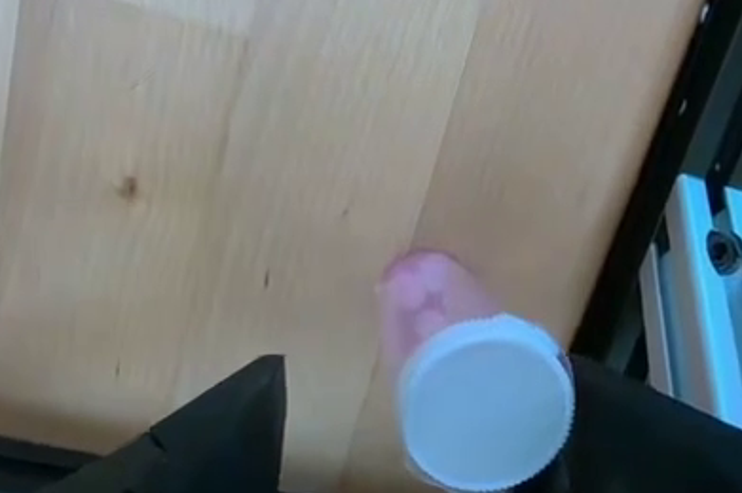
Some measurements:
vertical aim offset for the white cap located at (486, 380), gripper frame (cm): 0.9 up
